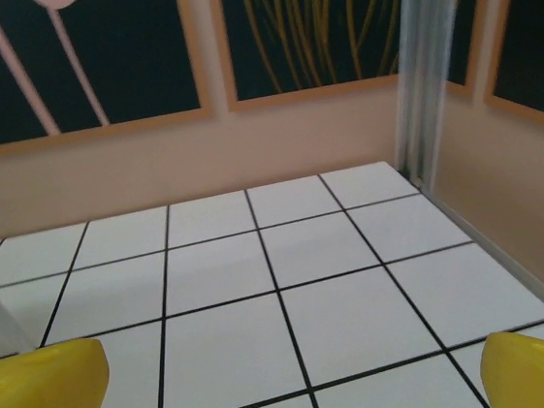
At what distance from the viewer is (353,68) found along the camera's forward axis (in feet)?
1.55

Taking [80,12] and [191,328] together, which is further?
[80,12]

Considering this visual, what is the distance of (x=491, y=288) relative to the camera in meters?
0.31

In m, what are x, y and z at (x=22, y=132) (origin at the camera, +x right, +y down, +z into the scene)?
(-0.272, -0.078, 0.426)

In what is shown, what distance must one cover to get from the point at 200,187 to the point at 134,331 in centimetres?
22.6

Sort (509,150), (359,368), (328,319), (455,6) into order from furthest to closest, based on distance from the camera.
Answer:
(455,6) → (509,150) → (328,319) → (359,368)

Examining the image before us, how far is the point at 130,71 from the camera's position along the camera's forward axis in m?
0.42

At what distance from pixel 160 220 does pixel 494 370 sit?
1.387 ft

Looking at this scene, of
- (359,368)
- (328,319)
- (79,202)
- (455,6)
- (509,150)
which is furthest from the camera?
(79,202)

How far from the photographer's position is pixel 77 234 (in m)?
0.46

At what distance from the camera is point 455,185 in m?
0.47

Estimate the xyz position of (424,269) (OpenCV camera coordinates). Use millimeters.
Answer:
(136, 59, 335)

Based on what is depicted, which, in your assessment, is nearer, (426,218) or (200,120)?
(426,218)

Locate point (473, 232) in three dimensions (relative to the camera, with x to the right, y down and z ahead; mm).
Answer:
(227, 32, 421)

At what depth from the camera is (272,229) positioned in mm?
419

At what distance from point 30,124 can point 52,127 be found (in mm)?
22

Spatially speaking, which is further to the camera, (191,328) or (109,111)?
(109,111)

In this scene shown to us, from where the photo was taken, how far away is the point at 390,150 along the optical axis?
53.6 cm

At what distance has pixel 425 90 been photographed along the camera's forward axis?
1.558 feet

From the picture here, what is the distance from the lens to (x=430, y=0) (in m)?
0.43

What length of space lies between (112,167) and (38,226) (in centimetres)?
12.4

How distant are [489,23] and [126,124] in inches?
15.73

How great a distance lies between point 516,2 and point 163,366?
0.43 meters
